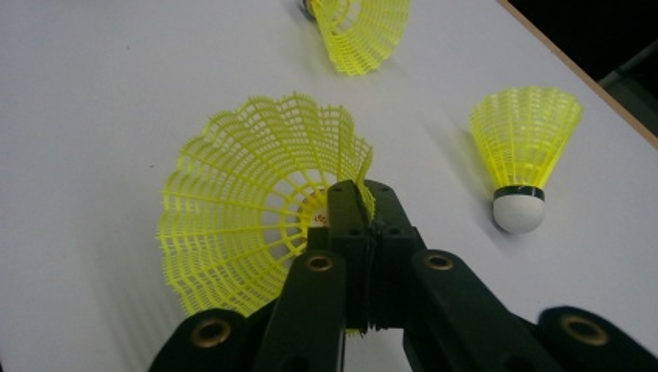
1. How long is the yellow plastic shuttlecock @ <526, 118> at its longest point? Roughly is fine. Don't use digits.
Seventy millimetres
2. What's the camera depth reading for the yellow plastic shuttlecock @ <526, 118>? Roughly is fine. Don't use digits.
One hundred ninety-five millimetres
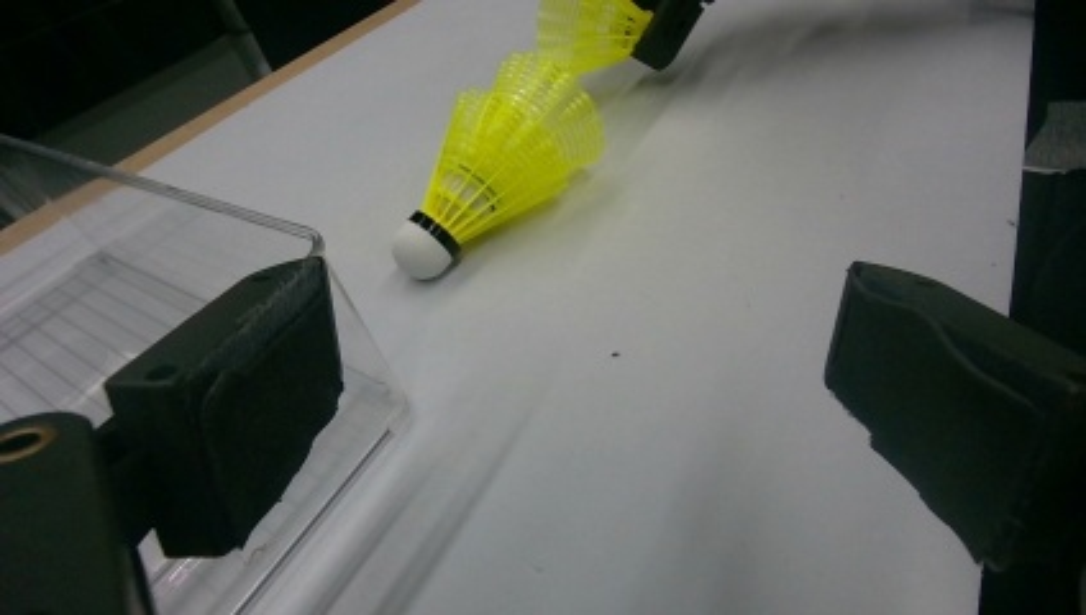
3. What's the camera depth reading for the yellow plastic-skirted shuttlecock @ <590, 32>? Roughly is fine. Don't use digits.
Three hundred two millimetres
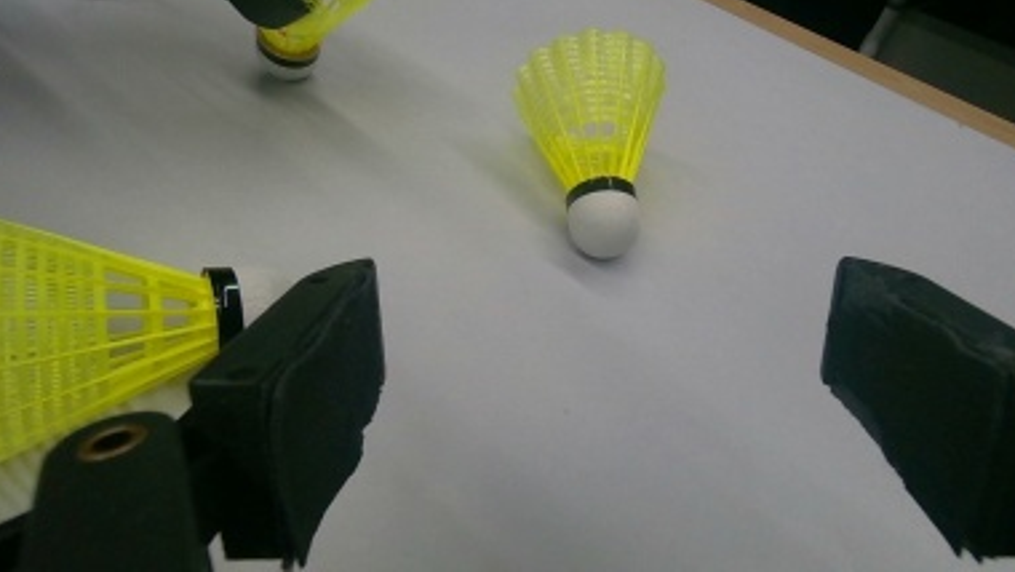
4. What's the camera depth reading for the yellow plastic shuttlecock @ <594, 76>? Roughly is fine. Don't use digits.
Two hundred seventeen millimetres
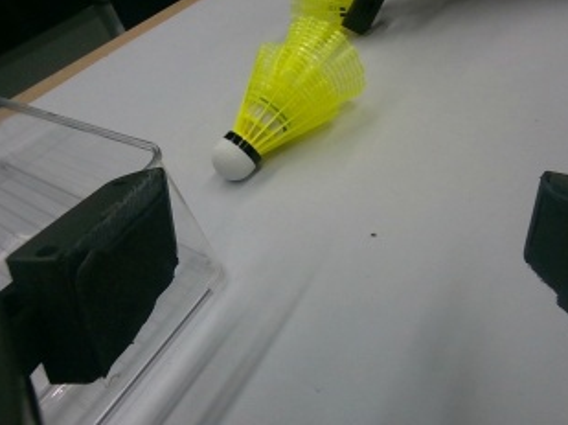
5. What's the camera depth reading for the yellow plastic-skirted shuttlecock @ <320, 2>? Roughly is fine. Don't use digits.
Three hundred thirty-two millimetres
